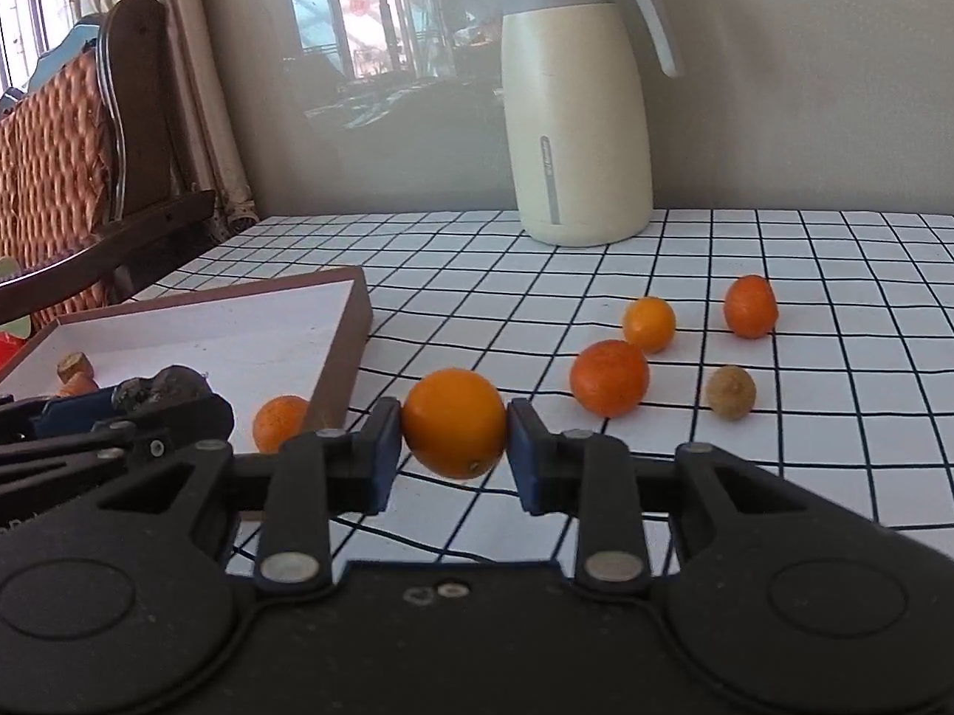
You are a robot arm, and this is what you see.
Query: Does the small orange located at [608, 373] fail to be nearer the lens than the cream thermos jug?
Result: no
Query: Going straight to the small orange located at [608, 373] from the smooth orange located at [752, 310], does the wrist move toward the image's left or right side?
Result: left
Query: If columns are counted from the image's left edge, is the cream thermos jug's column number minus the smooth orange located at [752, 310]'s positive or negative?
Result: negative
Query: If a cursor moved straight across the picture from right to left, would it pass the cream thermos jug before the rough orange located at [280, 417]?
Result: yes
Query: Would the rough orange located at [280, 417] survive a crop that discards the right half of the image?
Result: yes
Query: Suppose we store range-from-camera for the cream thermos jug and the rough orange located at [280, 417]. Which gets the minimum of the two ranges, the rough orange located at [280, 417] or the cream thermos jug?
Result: the rough orange
